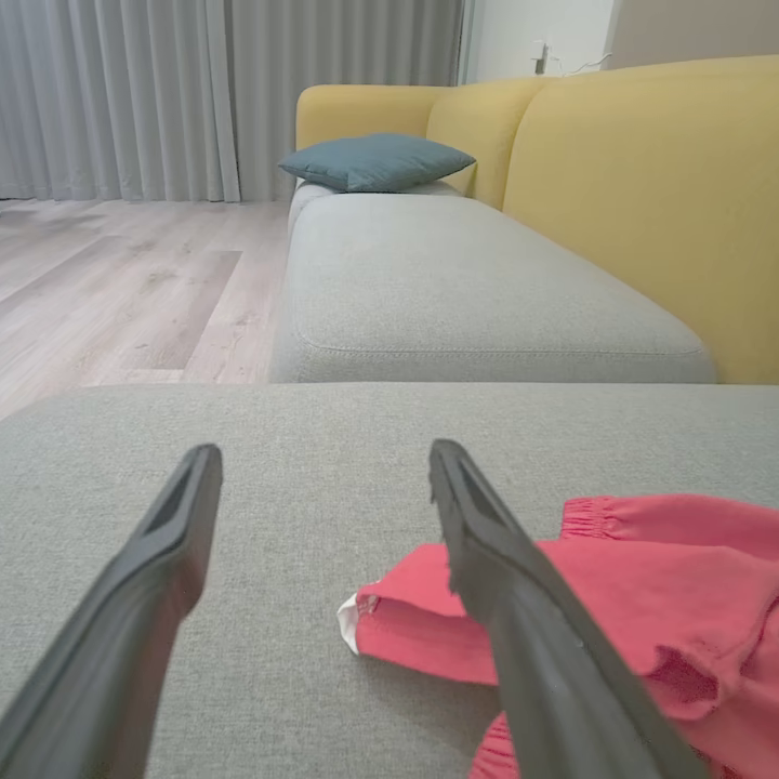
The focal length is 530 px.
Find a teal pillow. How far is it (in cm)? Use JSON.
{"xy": [375, 160], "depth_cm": 159.5}
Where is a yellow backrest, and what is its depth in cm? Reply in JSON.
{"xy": [765, 218], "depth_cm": 62.4}
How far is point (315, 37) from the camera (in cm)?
313.0
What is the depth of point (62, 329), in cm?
154.2
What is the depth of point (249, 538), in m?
0.290
